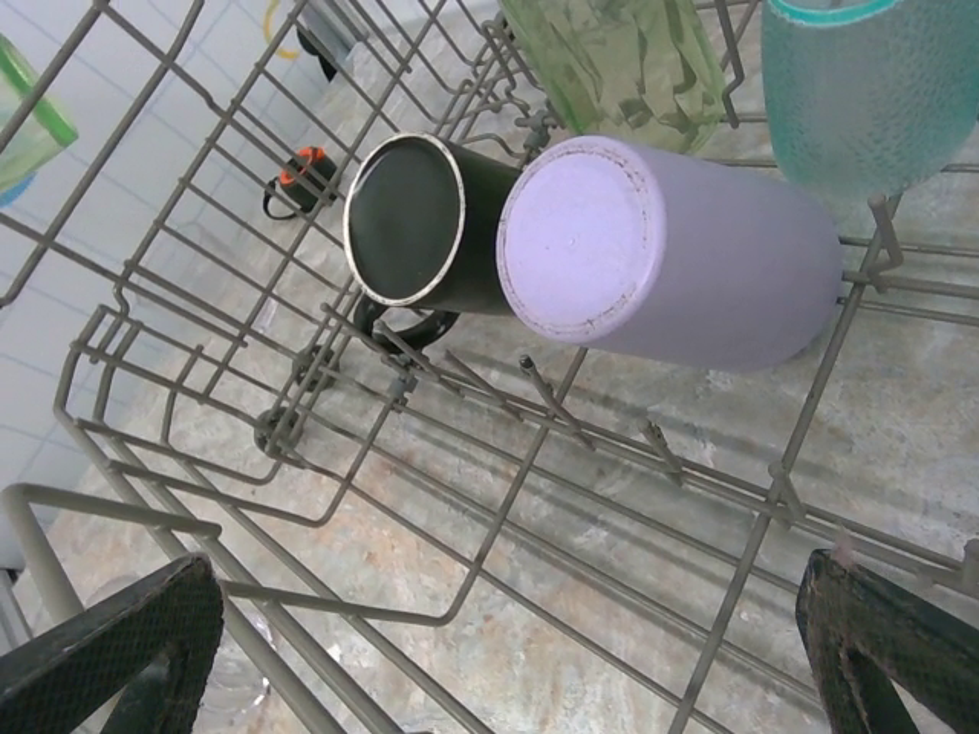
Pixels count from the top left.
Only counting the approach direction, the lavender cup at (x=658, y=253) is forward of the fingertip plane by 8.5 centimeters.
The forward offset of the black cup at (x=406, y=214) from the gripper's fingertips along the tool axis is 20.8 centimeters.
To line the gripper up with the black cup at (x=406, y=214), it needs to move 4.6 centimeters left.
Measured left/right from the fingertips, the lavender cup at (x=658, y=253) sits 4.0 centimeters right.
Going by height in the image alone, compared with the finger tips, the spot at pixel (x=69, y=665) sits lower.
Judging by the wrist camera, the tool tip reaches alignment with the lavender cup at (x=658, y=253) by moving up.
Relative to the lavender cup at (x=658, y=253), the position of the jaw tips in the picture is lower.
